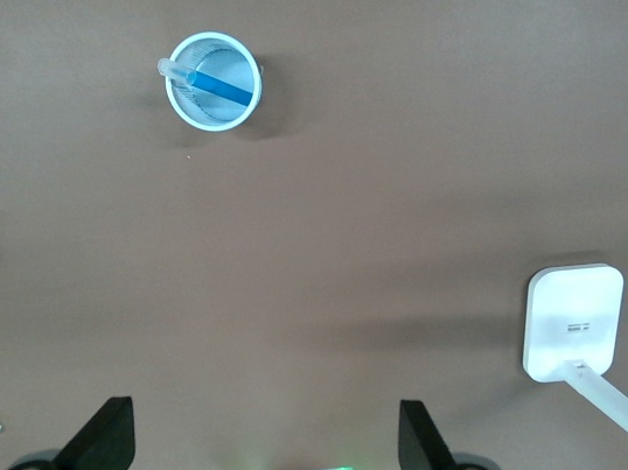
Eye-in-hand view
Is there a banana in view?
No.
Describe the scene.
A plain brownish-grey surface is seen from above, with a light blue and white cup-like container holding a blue pen-like item near the upper left. A flat white rounded-square object with an attached arm or strip is at the right. Two dark gripper fingers show at the bottom edge.
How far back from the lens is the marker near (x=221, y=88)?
46.9 centimeters
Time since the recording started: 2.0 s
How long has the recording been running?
The recording has been running for 2.0 s.
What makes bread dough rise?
Yeast.
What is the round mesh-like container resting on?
A plain brownish-grey surface.
